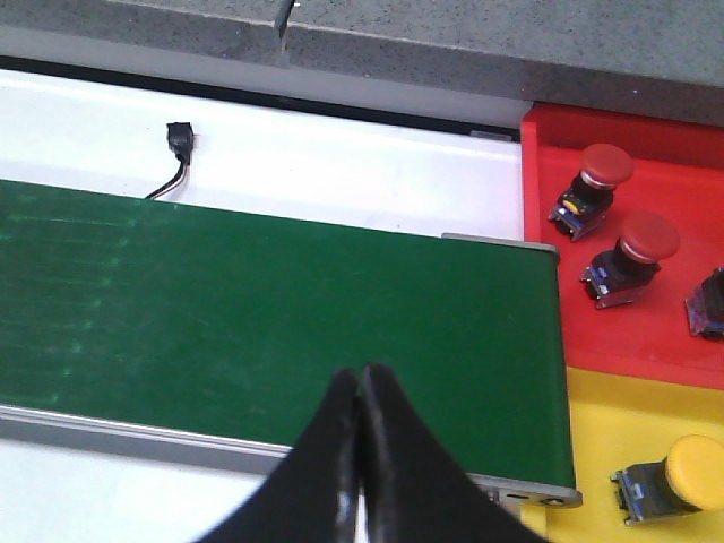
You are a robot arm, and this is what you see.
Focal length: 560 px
Question: Tell me the sideways offset of the red tray seen at column 637, row 339 relative to the end effector.
Answer: 198 mm right

Question: For the fingers to point straight at the yellow button seen at column 695, row 460, how much horizontal and vertical travel is needed?
Answer: 169 mm right; 128 mm down

Question: Distance of the yellow tray seen at column 627, row 419 from the gripper fingertips?
Answer: approx. 322 mm

